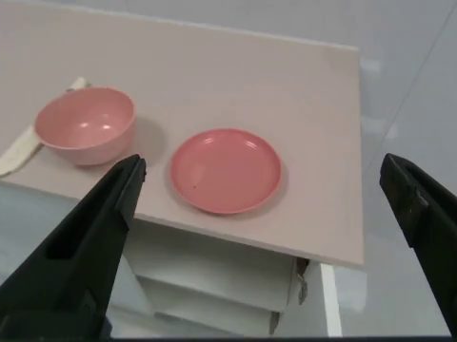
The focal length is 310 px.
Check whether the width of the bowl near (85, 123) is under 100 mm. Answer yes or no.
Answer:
No.
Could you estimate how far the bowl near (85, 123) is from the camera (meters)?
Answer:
About 0.528 m.
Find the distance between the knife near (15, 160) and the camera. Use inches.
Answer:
About 19.4 in.
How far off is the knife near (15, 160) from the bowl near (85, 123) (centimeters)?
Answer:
About 11.8 cm.
